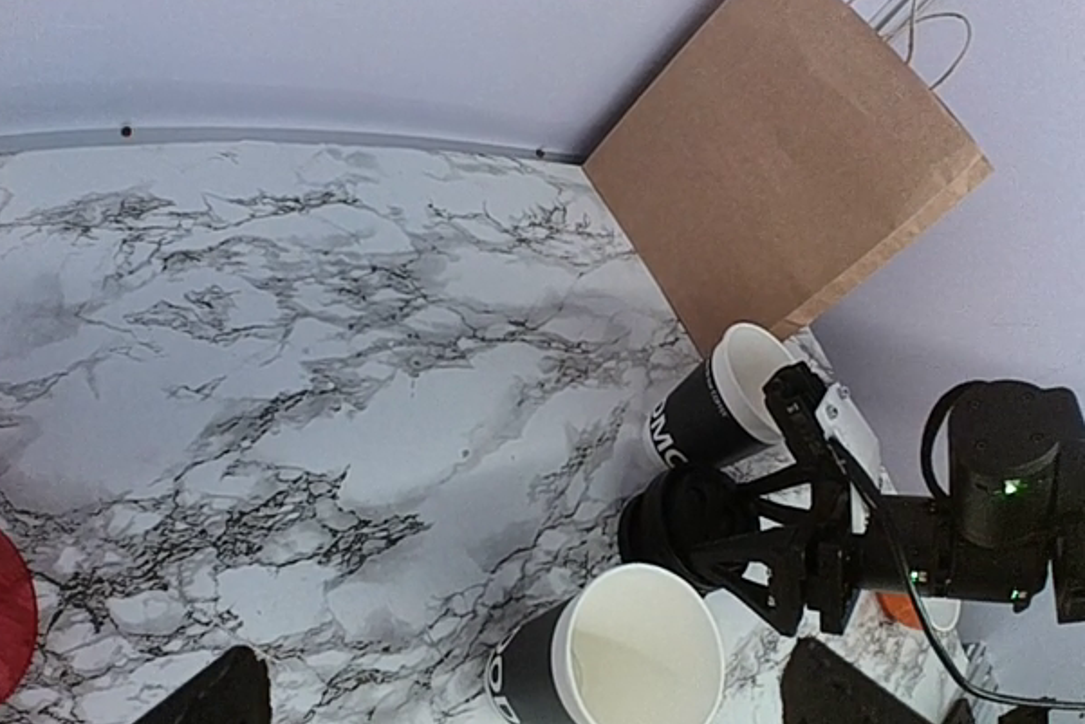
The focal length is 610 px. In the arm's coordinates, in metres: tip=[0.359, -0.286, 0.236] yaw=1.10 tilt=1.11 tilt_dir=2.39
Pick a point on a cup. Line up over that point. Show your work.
Cup: pixel (618, 667)
Where the gripper would land: (306, 707)
Error right in the picture: about 0.142 m
Error up in the picture: about 0.026 m
Picture right, in the arm's axes = (cos(yaw), sin(yaw)) = (cos(1.10), sin(1.10)) = (0.454, 0.891)
Picture up, in the arm's axes = (-sin(yaw), cos(yaw)) = (-0.891, 0.454)
Move = error right * picture right + error up * picture up = 0.142 * (0.454, 0.891) + 0.026 * (-0.891, 0.454) = (0.041, 0.138) m
Target = tip + move = (0.359, -0.286) + (0.041, 0.138) = (0.400, -0.148) m
Length of the move = sqrt(0.041^2 + 0.138^2) = 0.144 m
Already lined up (within 0.02 m)? 0.144 >= 0.02, so no
